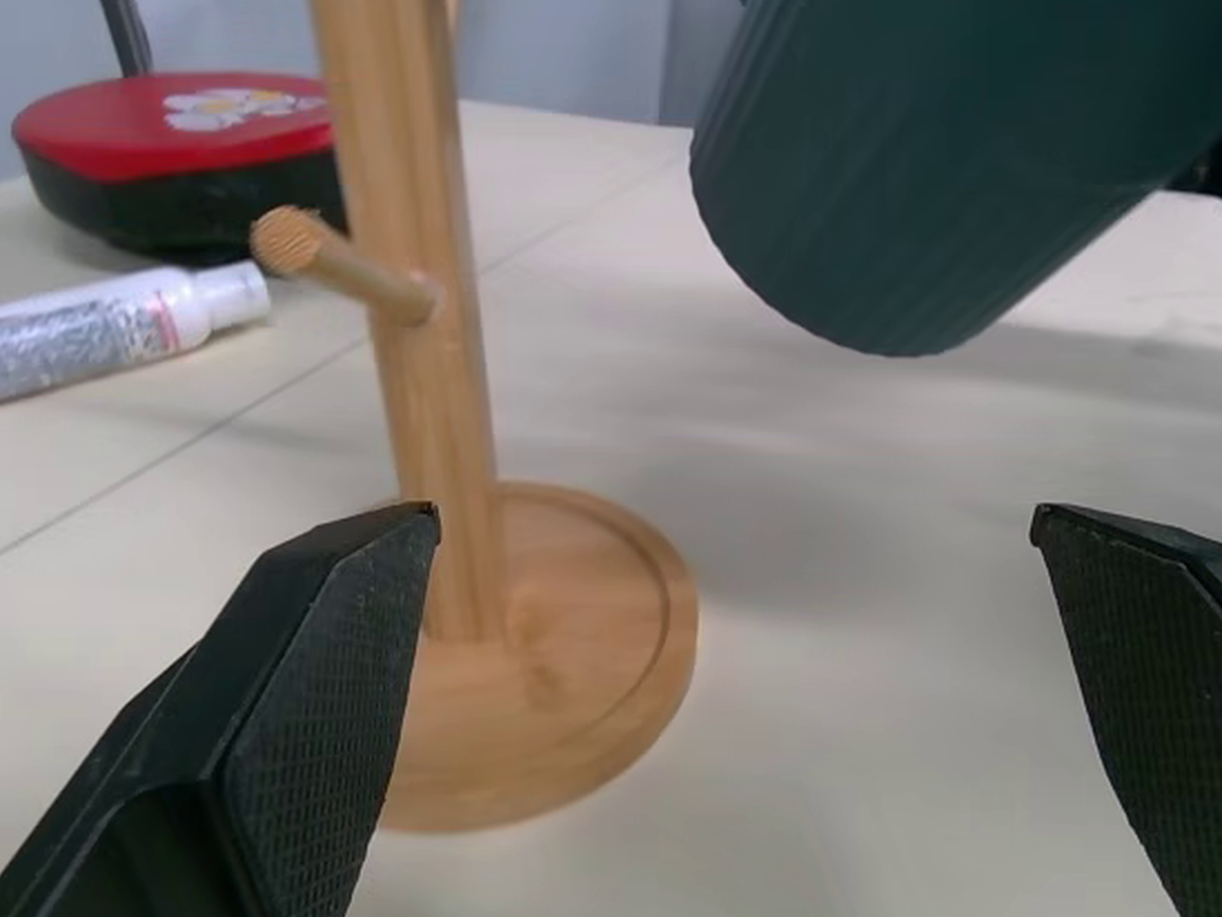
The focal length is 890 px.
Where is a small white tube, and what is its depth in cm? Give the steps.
Position in the image: (94, 332)
Edge pixels: (91, 284), (113, 372)
Size in the image = √((113 - 91)² + (372 - 284)²) = 91 px
Physical size ≈ 3.7 cm
Depth = focal length × physical size / size in the image = 890 × 3.7 / 91 = 36.2 cm
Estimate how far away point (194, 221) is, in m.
0.434
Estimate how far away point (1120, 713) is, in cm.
8.5
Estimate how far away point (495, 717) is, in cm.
21.2
